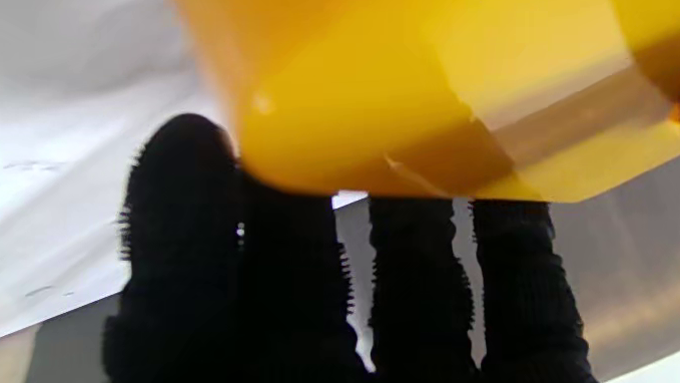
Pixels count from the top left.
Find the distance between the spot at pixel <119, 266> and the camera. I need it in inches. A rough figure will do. 14
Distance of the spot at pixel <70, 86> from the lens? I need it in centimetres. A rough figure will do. 16
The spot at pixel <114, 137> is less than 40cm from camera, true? Yes.
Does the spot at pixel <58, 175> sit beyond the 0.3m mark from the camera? No.
